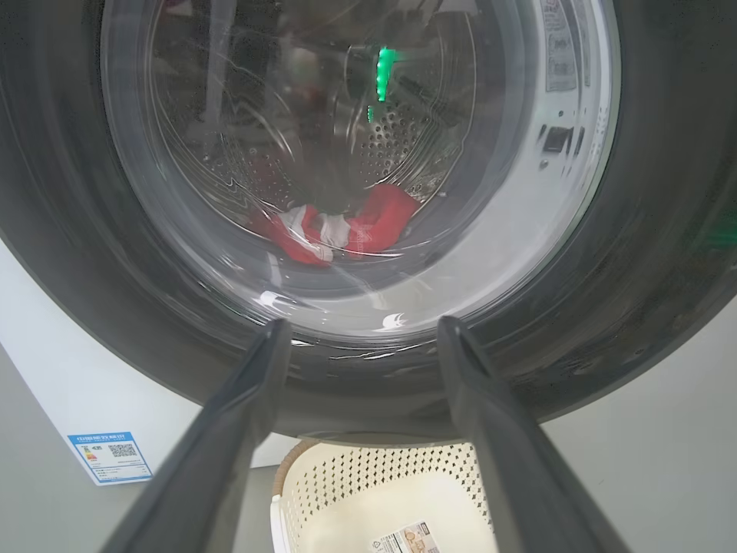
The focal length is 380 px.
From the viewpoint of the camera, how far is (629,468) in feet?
1.96

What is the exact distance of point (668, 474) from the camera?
595mm

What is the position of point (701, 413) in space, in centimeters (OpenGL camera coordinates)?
(66.6, -27.4, -71.6)

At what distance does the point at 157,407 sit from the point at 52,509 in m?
0.21

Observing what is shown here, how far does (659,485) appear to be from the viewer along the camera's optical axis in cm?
57.7

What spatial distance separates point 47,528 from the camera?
1.365ft

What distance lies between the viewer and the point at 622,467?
0.60 m

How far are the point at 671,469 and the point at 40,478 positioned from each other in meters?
0.97

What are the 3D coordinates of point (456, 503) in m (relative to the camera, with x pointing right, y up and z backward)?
(0.125, -0.322, -0.511)

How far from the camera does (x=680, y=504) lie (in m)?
0.55

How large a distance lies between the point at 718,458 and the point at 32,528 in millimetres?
1060

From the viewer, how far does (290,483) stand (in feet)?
1.32

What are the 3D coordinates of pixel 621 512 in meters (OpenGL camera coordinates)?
(0.379, -0.354, -0.531)

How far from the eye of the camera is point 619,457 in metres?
0.61

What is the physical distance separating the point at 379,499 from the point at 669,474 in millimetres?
500

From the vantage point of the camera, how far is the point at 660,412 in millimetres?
709

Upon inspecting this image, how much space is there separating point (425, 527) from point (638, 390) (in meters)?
0.55
